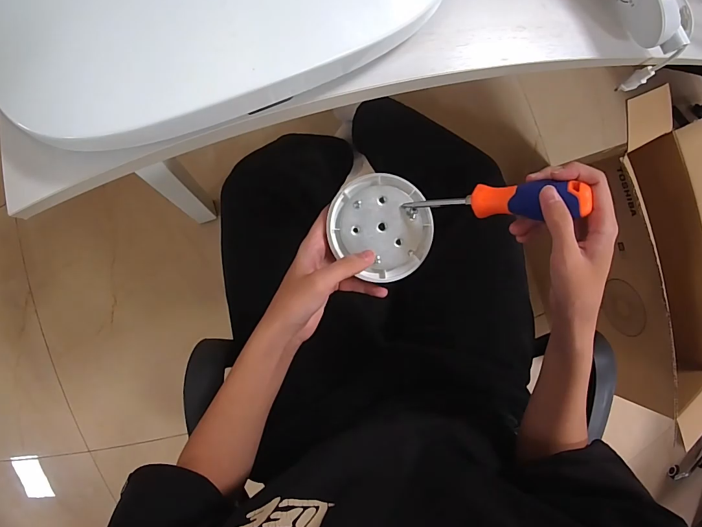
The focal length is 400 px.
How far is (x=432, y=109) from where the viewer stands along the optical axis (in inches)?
40.85

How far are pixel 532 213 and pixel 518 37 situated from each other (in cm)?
15.0

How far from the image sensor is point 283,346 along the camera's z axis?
0.38m

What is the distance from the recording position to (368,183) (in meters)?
0.40

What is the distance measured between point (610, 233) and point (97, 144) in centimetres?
37.5

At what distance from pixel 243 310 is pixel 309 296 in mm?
196

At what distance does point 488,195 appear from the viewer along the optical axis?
322 millimetres

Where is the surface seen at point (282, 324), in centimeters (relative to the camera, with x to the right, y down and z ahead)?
(-6.5, 5.8, 37.0)

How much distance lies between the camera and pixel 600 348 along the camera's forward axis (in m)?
0.50

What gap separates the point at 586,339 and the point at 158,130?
36.6cm

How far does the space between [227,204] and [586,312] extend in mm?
469

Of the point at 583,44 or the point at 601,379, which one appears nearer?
the point at 583,44

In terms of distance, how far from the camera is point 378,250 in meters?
0.40

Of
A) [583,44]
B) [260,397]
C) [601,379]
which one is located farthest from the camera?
[601,379]

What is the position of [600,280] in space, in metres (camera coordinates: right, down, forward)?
(0.204, 0.015, 0.278)

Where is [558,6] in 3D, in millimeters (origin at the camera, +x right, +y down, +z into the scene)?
(197, -233, 274)

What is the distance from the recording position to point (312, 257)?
383 millimetres

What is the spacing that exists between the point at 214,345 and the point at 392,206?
0.28 metres

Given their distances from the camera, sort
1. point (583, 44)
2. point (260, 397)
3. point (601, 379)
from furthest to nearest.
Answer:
1. point (601, 379)
2. point (260, 397)
3. point (583, 44)

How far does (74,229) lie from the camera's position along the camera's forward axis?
871 millimetres

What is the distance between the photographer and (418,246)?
0.40 meters
